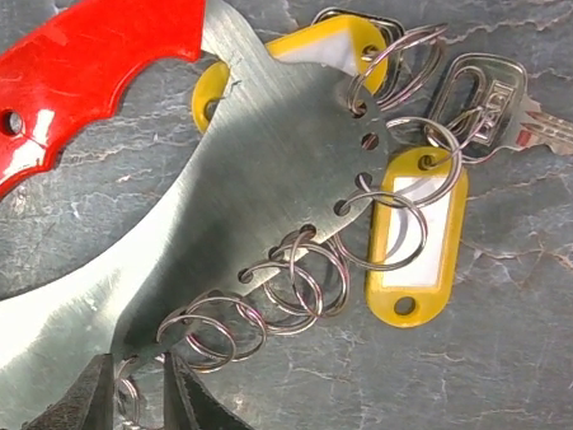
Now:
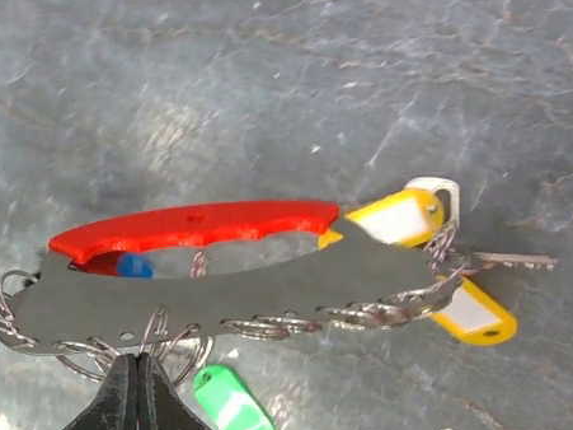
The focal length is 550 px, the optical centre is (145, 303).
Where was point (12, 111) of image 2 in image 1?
out of view
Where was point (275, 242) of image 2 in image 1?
hidden
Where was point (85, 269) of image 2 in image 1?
moved
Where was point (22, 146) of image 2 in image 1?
out of view
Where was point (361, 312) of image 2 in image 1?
moved
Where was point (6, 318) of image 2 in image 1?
moved
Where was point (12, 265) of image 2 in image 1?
out of view
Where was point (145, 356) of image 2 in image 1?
moved
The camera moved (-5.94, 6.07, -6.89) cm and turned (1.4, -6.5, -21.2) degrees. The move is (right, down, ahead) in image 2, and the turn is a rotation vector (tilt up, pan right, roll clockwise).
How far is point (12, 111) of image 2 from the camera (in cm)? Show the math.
In image 1: out of view, so can't triangulate
Depth by eye: about 26.0 cm
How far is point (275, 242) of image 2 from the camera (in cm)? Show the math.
In image 1: hidden, so can't triangulate
Depth by eye: about 23.8 cm
